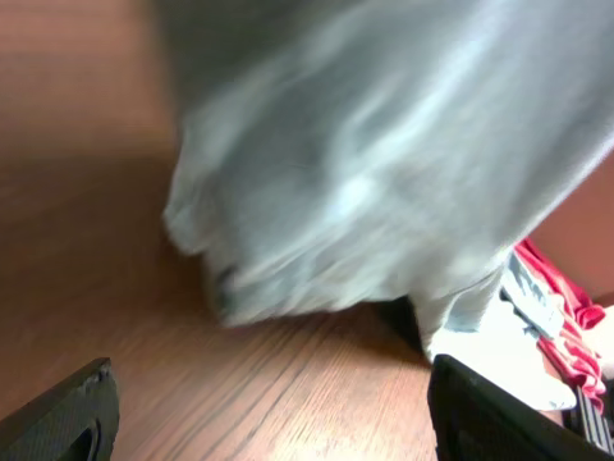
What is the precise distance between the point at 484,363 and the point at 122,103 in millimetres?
419

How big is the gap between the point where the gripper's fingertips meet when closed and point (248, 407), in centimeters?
14.9

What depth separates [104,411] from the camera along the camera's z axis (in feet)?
0.280

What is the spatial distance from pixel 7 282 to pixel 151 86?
0.196 metres

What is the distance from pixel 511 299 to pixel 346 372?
0.356 m

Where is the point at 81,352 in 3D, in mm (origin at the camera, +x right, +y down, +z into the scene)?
(-103, 56, 181)

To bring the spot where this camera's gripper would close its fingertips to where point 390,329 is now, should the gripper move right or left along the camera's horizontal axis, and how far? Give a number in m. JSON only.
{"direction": "right", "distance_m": 0.080}

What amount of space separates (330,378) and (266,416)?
65mm

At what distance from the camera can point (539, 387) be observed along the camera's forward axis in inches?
19.90

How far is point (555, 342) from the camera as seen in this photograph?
1.932 ft

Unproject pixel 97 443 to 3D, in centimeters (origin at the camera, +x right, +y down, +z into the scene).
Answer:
(-4.3, 4.4, 8.2)

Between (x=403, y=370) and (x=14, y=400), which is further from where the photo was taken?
(x=403, y=370)

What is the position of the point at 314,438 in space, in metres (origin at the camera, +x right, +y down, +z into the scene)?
(0.004, 0.124, 0.247)

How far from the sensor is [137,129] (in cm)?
28.0

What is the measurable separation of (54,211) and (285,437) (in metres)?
0.177

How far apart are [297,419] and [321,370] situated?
0.140 feet

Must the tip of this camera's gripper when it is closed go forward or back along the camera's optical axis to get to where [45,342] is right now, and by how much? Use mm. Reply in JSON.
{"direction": "forward", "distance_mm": 78}

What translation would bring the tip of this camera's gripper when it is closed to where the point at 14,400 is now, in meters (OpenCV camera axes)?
(-0.107, 0.033, 0.060)

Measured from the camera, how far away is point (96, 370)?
0.271 ft

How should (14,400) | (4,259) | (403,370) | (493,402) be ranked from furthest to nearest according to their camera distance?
(403,370)
(4,259)
(14,400)
(493,402)

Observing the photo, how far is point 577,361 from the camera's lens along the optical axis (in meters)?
0.595

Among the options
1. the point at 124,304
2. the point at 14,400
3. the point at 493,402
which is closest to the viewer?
the point at 493,402

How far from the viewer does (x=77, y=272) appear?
19.9cm

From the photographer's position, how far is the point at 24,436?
5.9 cm

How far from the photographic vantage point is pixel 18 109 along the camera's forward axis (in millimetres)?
223

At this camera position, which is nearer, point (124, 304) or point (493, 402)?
point (493, 402)

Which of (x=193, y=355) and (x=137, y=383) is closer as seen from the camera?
(x=137, y=383)
